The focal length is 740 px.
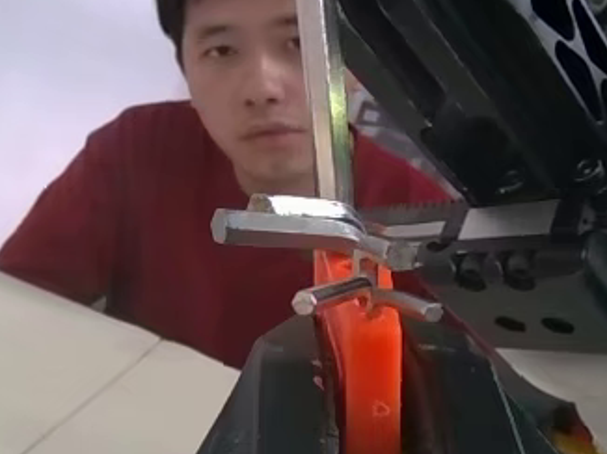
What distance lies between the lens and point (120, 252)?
2.562 ft

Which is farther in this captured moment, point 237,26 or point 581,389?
point 237,26

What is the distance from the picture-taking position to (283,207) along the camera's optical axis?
92mm

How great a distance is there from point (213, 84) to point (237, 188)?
0.452 ft

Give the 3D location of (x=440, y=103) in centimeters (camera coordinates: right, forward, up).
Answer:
(2.0, 11.2, 1.8)

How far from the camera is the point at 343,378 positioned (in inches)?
3.20

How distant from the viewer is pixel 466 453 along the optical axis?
6.7 cm

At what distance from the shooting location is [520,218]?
0.398 ft

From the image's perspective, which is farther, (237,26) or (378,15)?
(237,26)

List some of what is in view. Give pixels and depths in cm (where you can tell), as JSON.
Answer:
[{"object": "holder", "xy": [369, 391], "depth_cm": 8.0}, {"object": "person", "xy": [246, 186]}]

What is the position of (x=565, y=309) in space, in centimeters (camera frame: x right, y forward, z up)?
(4.4, 12.3, -1.4)

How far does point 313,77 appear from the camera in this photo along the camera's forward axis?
0.094 m

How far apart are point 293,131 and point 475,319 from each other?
520mm

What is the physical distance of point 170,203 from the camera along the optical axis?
0.768 meters

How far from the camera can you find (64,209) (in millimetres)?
782

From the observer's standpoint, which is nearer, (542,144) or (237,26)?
(542,144)

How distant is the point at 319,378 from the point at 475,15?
52 mm

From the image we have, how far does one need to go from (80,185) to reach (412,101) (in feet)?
2.370
